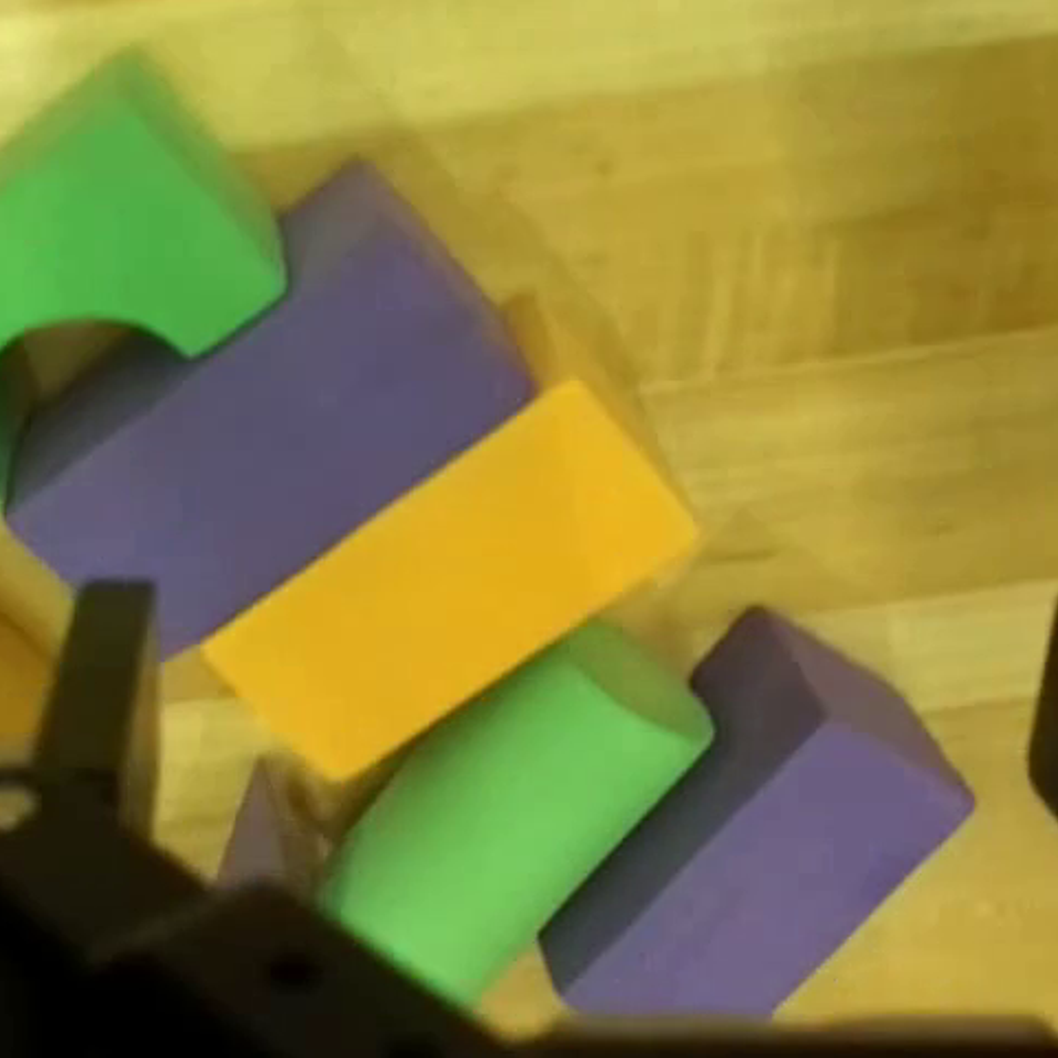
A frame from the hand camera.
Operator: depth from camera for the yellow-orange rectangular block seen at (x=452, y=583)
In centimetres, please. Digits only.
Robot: 24.6
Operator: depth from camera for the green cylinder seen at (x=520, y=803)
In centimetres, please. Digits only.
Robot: 26.3
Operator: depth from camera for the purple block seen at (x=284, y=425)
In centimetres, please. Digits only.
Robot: 23.6
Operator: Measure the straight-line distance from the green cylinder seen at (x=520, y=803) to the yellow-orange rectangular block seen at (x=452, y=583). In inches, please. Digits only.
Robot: 1.7
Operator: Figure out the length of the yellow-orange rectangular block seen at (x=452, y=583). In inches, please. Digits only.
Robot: 2.9
